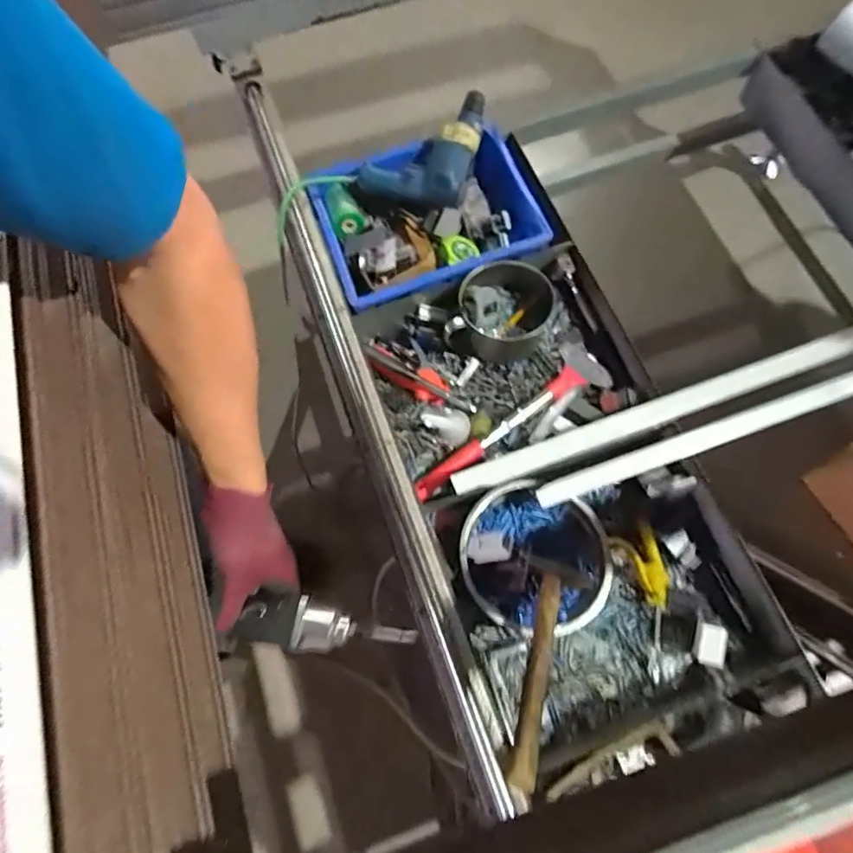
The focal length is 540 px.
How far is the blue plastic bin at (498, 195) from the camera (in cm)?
89.1
